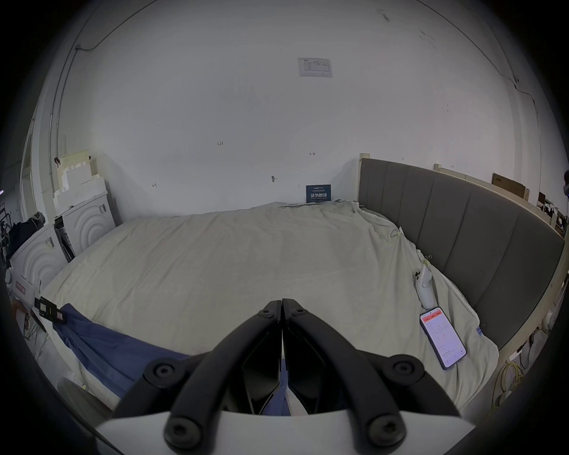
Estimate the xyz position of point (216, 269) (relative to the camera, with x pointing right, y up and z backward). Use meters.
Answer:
(-0.228, -0.139, -0.522)

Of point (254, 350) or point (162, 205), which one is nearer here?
point (254, 350)

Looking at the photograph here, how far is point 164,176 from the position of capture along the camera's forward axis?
105.1 centimetres

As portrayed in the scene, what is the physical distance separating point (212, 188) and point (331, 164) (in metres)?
0.844

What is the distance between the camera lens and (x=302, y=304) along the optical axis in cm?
38.8

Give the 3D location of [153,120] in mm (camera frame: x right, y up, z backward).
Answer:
(-1006, 828, -850)

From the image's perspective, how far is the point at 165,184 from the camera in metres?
1.078

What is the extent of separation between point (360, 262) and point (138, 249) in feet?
3.276

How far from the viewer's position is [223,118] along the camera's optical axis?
0.913 metres

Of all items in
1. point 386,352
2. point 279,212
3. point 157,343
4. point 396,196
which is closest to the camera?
point 386,352

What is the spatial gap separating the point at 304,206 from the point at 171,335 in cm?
95.3

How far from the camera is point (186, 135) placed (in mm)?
941

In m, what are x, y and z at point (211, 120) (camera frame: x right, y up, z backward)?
(-0.493, 0.722, -0.913)

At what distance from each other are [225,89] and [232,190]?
0.723m

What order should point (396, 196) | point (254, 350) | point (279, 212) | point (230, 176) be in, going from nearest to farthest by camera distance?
point (254, 350)
point (396, 196)
point (279, 212)
point (230, 176)

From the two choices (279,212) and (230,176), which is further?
(230,176)

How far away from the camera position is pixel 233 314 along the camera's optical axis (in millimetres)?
369

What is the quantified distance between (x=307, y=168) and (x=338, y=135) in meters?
0.315

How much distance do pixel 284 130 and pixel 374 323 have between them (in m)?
1.090

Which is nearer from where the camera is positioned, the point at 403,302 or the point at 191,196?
the point at 403,302

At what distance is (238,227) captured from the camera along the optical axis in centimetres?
81.3

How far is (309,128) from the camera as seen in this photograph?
96.3 cm

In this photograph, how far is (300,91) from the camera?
2.795 feet
